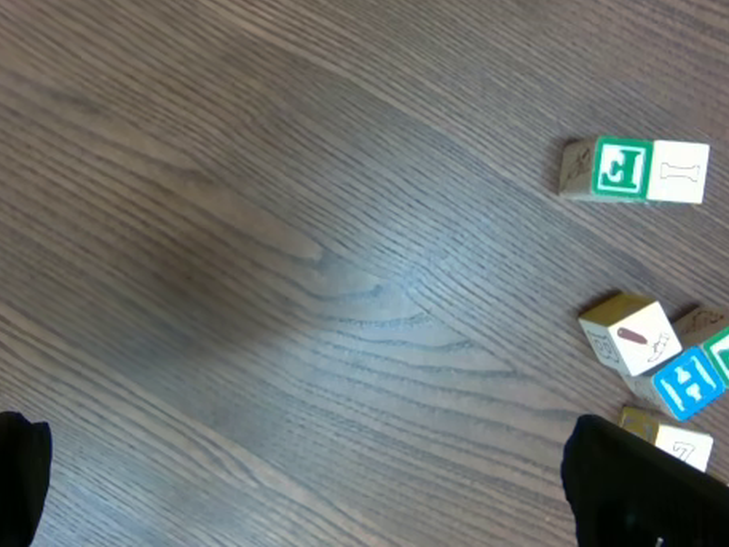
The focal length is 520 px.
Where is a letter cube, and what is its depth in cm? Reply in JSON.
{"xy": [616, 169], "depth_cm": 26.3}
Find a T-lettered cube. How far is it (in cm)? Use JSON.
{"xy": [627, 326], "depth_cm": 27.0}
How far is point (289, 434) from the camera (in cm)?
30.1
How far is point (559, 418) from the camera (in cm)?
30.4
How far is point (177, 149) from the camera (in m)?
0.290
